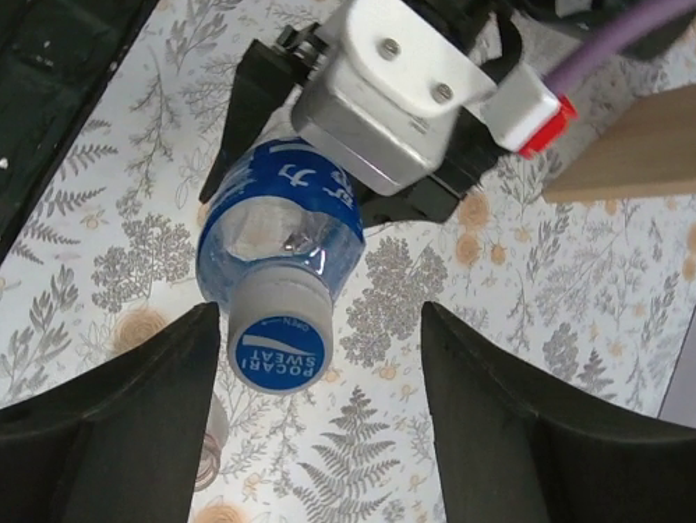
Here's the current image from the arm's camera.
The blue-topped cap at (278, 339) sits 0.146 m from the camera.
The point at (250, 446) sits 0.452 m from the camera.
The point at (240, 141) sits 0.244 m from the camera.
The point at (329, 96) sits 0.145 m from the camera.
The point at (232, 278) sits 0.179 m from the camera.
